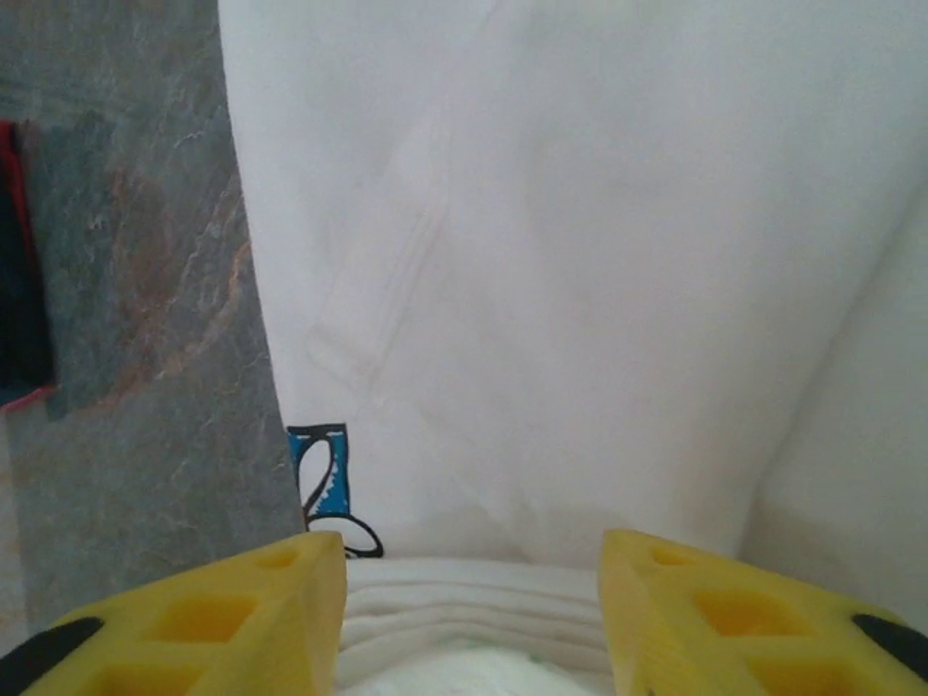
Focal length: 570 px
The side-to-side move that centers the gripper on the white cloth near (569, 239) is 2.2 centimeters right.
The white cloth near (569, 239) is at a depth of 12.5 centimeters.
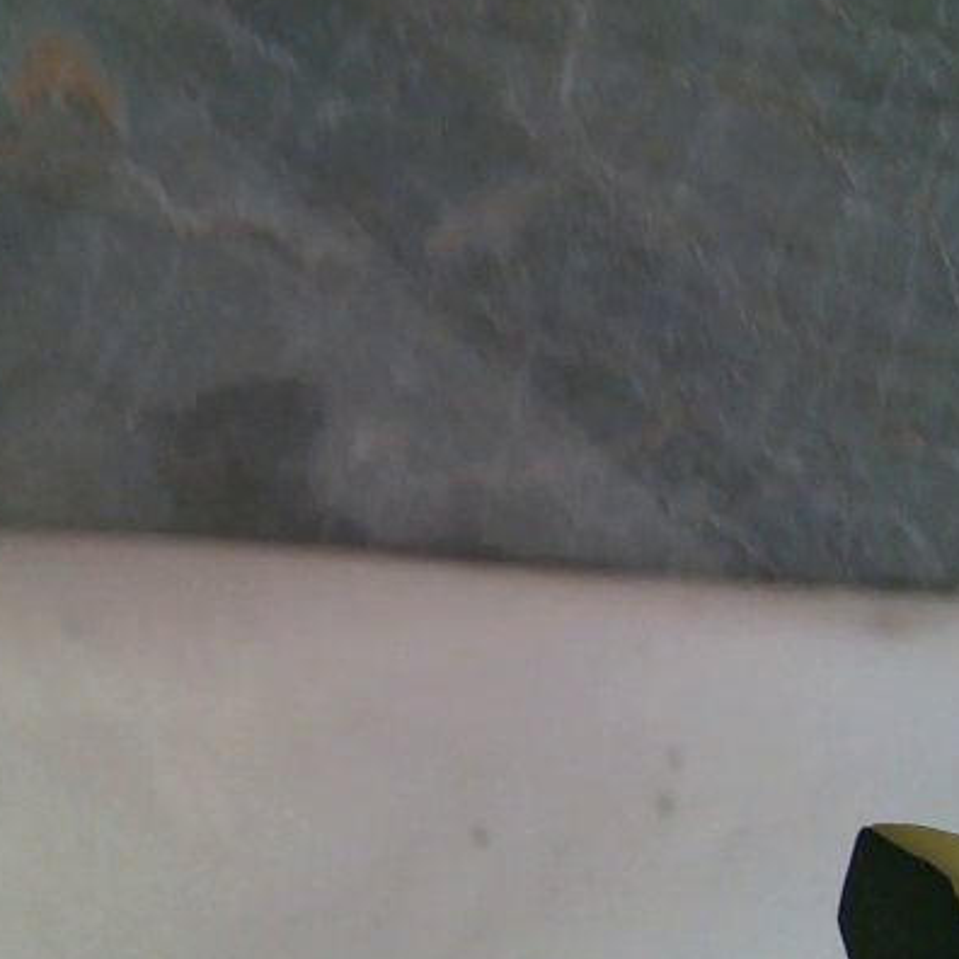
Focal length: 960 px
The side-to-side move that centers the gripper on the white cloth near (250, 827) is 2.2 centimeters left.
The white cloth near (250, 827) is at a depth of 17.6 centimeters.
